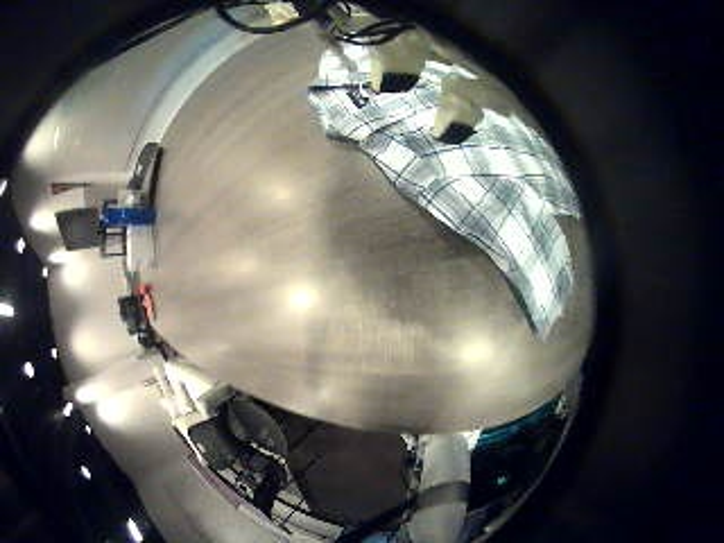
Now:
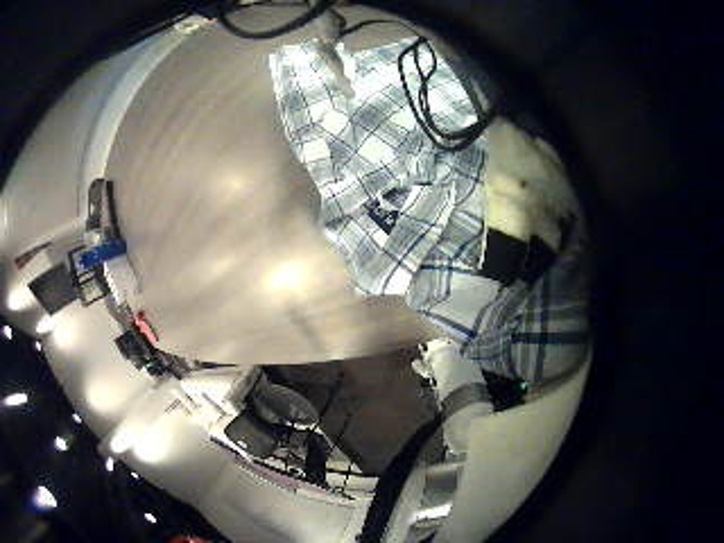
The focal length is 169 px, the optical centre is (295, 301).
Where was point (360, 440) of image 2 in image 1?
[321, 482]
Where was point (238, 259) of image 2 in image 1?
[258, 276]
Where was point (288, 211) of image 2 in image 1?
[333, 244]
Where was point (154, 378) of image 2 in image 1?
[142, 349]
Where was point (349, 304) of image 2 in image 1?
[366, 369]
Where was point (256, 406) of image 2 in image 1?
[229, 417]
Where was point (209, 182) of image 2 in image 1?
[254, 182]
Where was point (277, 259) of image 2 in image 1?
[301, 292]
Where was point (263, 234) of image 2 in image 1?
[294, 259]
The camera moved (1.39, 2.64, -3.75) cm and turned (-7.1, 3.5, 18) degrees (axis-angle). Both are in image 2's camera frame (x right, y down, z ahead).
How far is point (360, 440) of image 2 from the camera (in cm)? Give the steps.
In image 1: (321, 482)
Lens distortion: too large to triangulate
Depth by eye ≈ 179.9 cm
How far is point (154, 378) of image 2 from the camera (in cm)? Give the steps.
In image 1: (142, 349)
Lens distortion: too large to triangulate
Depth by eye ≈ 328.5 cm
